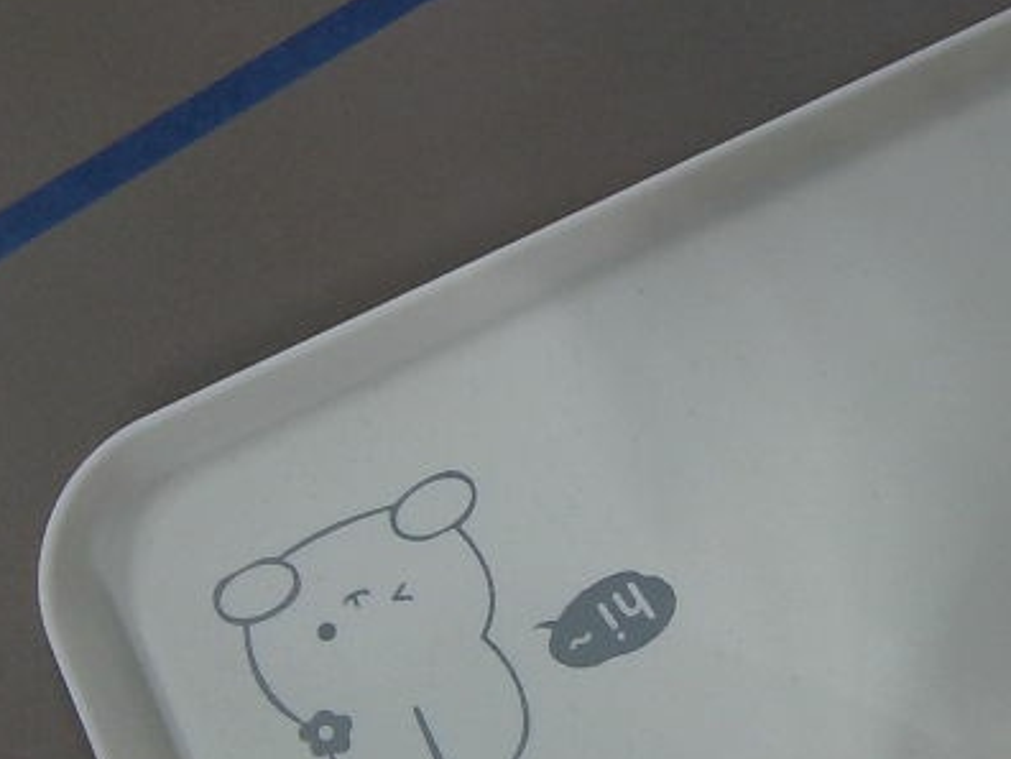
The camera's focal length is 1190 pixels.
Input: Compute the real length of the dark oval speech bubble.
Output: approximately 0.028 meters
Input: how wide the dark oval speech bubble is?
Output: approximately 0.015 meters
